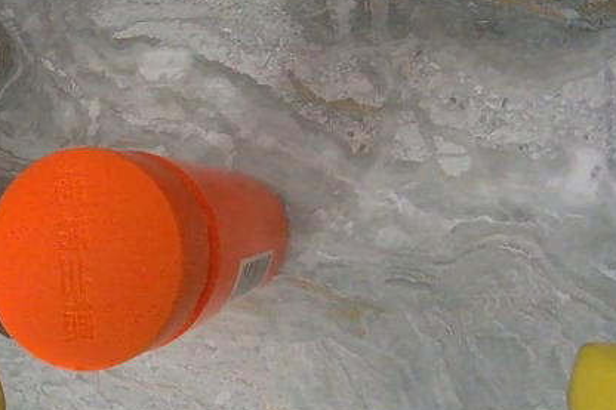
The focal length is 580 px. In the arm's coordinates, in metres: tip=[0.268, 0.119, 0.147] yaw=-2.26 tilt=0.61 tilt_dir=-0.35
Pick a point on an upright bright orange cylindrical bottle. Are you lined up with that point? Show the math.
Upright bright orange cylindrical bottle: pixel (101, 252)
Where the gripper would land if lowered vertically: (364, 293)
Offset right in the picture ≈ -0.047 m
Offset up in the picture ≈ 0.019 m
Picture right, in the arm's axes = (cos(yaw), sin(yaw)) = (cos(-2.26), sin(-2.26)) = (-0.636, -0.772)
Picture up, in the arm's axes = (-sin(yaw), cos(yaw)) = (0.772, -0.636)
Move = offset right × picture right + offset up × picture up = -0.047 × (-0.636, -0.772) + 0.019 × (0.772, -0.636) = (0.045, 0.024) m
Goal = tip + move = (0.268, 0.119) + (0.045, 0.024) = (0.313, 0.143) m
Distance to move = √(0.045² + 0.024²) = 0.051 m
Lined up (within 0.02 m)? 0.051 ≥ 0.02, so no
